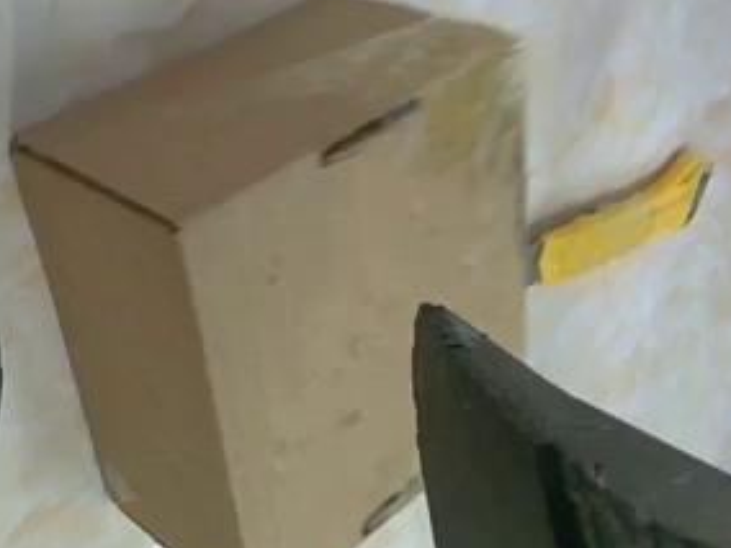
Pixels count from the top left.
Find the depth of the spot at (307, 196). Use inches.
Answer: About 7.7 inches
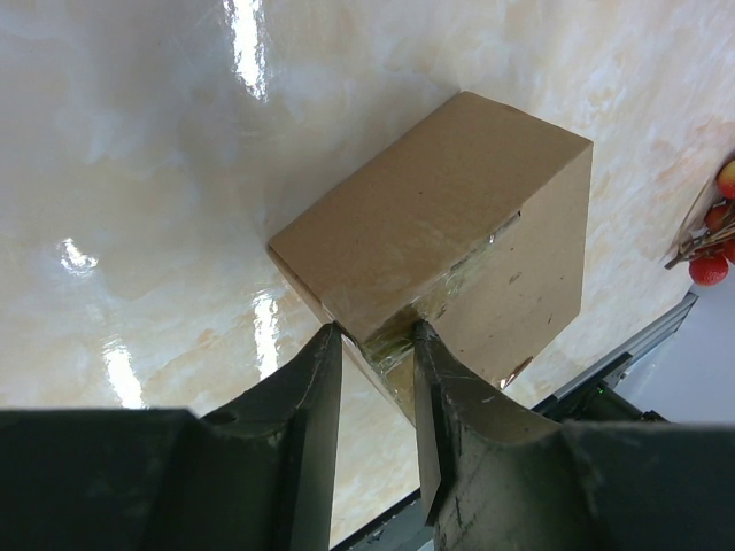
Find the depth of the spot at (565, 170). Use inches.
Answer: About 5.7 inches
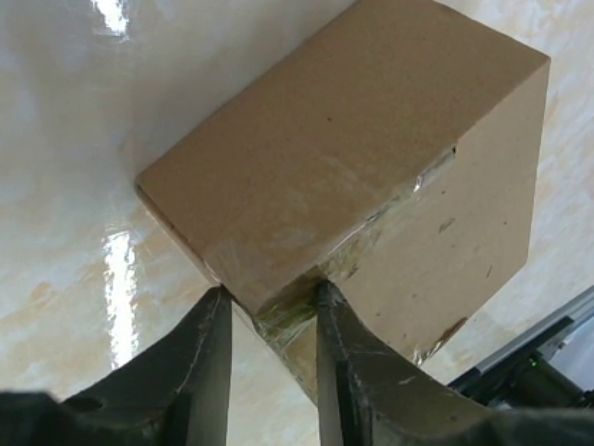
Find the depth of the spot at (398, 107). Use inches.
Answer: About 5.8 inches
